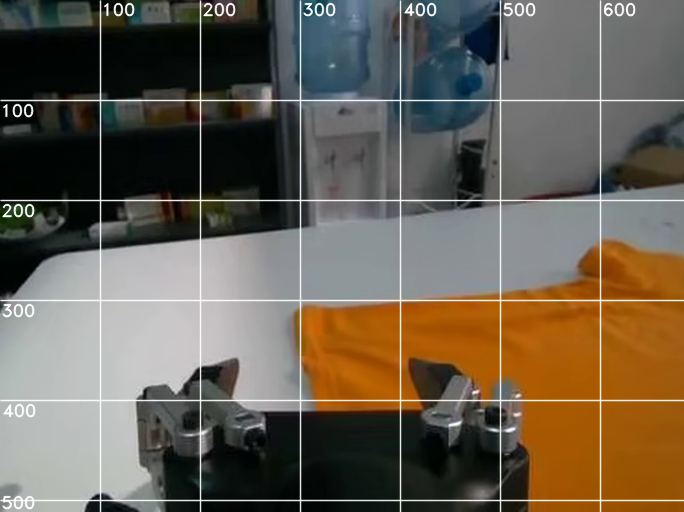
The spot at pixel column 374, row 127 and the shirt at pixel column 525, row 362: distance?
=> 4.2 feet
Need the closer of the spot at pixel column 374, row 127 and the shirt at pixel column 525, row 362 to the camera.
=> the shirt at pixel column 525, row 362
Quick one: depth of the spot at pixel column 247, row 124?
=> 5.0 feet
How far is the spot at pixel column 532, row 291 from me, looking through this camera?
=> 1.6 feet
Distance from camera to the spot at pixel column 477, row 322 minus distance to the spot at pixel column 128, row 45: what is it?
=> -3.7 feet
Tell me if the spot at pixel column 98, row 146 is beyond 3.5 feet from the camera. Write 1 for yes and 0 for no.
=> 1
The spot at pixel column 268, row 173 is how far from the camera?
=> 6.1 feet
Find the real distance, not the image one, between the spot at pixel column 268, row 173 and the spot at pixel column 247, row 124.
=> 1.1 feet
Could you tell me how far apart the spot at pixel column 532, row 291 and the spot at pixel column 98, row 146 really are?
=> 5.5 feet
